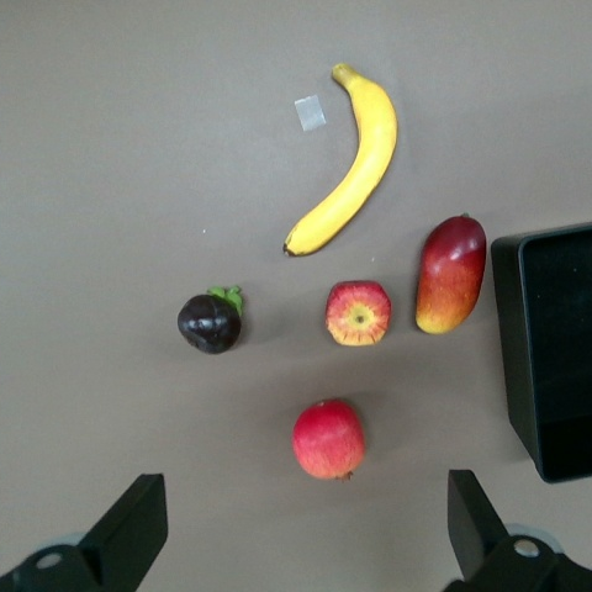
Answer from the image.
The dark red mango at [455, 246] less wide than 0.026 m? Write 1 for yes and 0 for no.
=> 0
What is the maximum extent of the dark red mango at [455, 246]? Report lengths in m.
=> About 0.116 m.
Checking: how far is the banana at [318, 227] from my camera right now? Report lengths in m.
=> About 0.462 m.
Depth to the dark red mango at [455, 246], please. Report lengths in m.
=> About 0.452 m.
